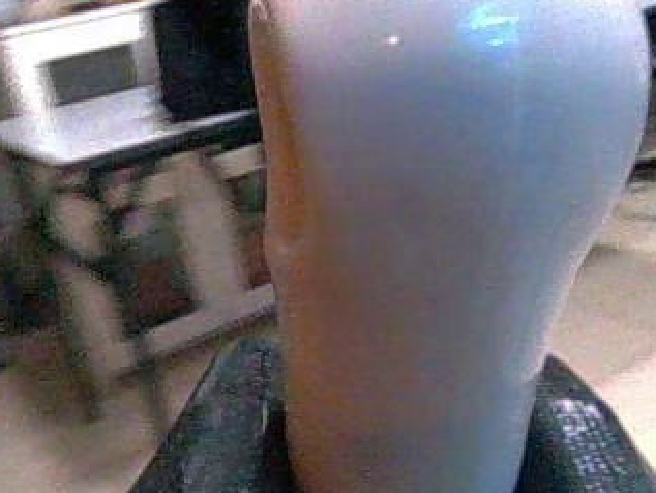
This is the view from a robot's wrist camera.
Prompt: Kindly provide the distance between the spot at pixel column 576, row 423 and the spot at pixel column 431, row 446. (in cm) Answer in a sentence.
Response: distance from the spot at pixel column 576, row 423 to the spot at pixel column 431, row 446 is roughly 1.7 cm

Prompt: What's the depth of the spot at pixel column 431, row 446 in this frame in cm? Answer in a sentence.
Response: The picture puts the spot at pixel column 431, row 446 at a depth of 6.2 cm.

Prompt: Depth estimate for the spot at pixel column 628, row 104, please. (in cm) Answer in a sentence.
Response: In this image, the depth of the spot at pixel column 628, row 104 is roughly 6.4 cm.

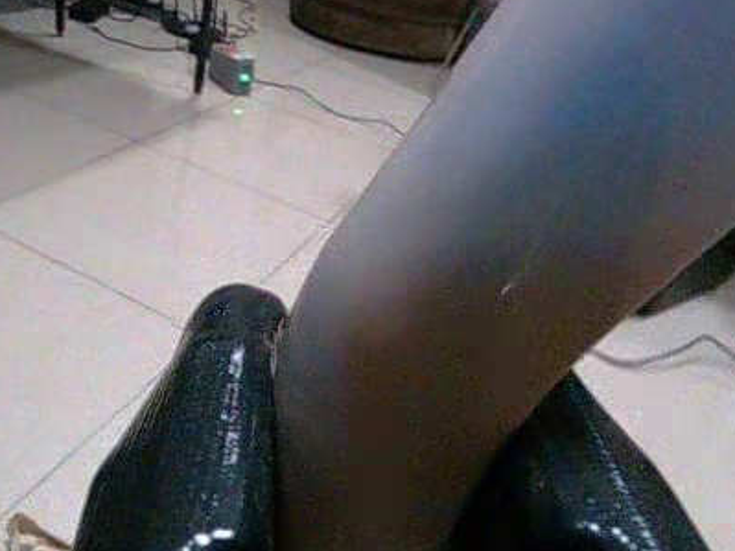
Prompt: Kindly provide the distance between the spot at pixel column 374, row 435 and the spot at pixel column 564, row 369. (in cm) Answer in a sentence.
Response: distance from the spot at pixel column 374, row 435 to the spot at pixel column 564, row 369 is roughly 1.6 cm

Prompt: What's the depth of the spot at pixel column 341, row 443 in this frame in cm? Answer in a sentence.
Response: The picture puts the spot at pixel column 341, row 443 at a depth of 6.4 cm.

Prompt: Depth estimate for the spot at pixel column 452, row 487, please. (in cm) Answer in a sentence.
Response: In this image, the depth of the spot at pixel column 452, row 487 is roughly 6.6 cm.

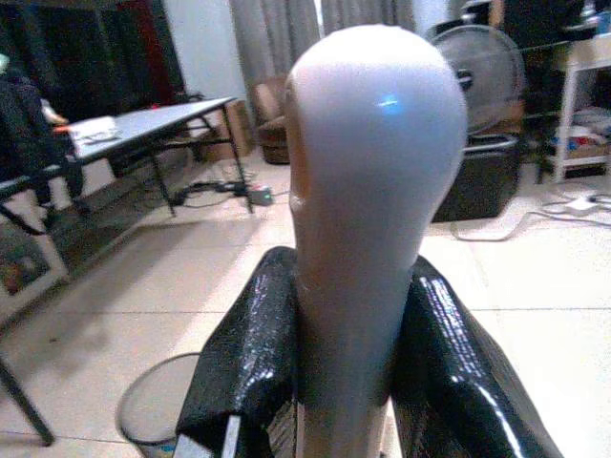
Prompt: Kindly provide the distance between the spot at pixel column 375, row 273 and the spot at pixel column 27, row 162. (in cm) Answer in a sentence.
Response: distance from the spot at pixel column 375, row 273 to the spot at pixel column 27, row 162 is roughly 105.3 cm

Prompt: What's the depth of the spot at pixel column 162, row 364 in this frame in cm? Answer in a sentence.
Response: The picture puts the spot at pixel column 162, row 364 at a depth of 84.2 cm.

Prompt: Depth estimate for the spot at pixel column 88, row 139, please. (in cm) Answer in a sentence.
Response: In this image, the depth of the spot at pixel column 88, row 139 is roughly 131.1 cm.

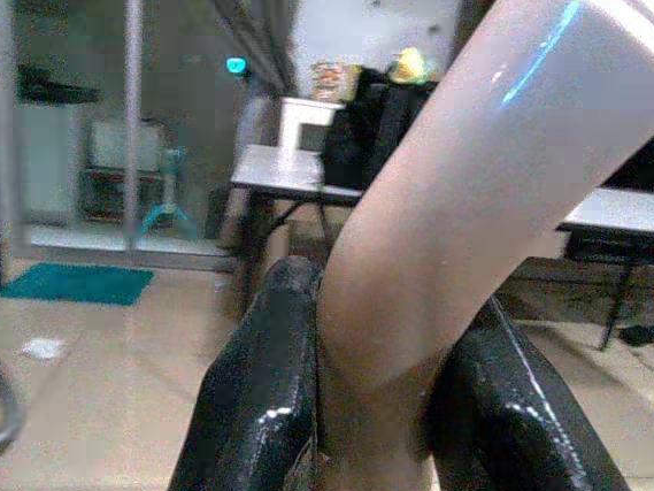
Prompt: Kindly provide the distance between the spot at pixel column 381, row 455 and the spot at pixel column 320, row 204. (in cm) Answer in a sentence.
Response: distance from the spot at pixel column 381, row 455 to the spot at pixel column 320, row 204 is roughly 90.6 cm

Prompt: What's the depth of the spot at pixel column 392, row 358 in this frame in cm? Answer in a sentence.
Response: The picture puts the spot at pixel column 392, row 358 at a depth of 6.4 cm.

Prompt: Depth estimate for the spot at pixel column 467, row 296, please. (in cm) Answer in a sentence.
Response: In this image, the depth of the spot at pixel column 467, row 296 is roughly 6.0 cm.

